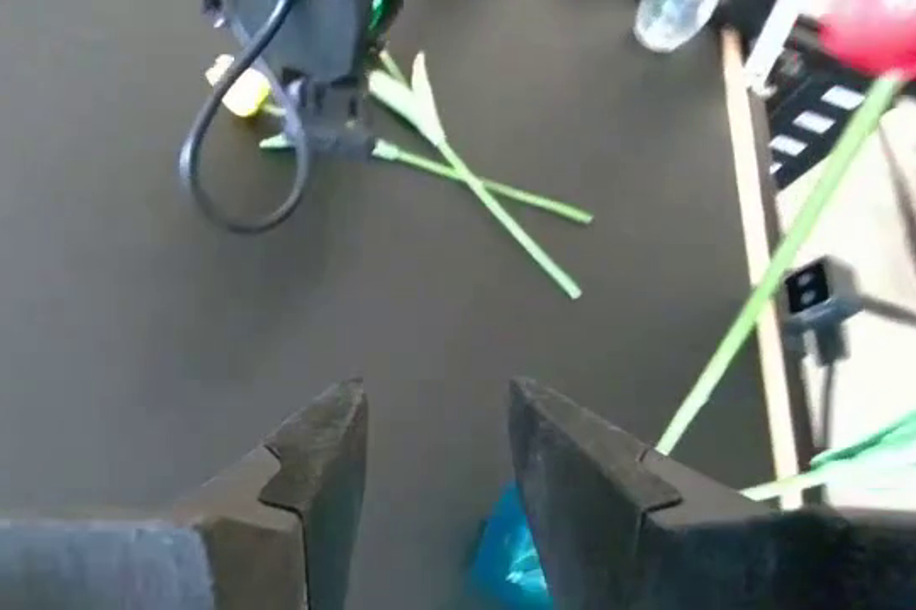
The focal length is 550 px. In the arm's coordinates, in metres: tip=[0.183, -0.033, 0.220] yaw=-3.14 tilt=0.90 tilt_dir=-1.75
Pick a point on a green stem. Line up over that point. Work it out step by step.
Green stem: pixel (553, 205)
Spot straight below the gripper: (322, 548)
Offset right in the picture ≈ 0.174 m
Offset up in the picture ≈ 0.270 m
Picture right, in the arm's axes = (cos(yaw), sin(yaw)) = (cos(-3.14), sin(-3.14)) = (-1.000, -0.002)
Picture up, in the arm's axes = (-sin(yaw), cos(yaw)) = (0.002, -1.000)
Move = offset right × picture right + offset up × picture up = 0.174 × (-1.000, -0.002) + 0.270 × (0.002, -1.000) = (-0.173, -0.270) m
Target = tip + move = (0.183, -0.033) + (-0.173, -0.270) = (0.010, -0.303) m
Length of the move = √((-0.173)² + (-0.270)²) = 0.321 m
Lined up to begin with (within 0.02 m)? 0.321 ≥ 0.02, so no
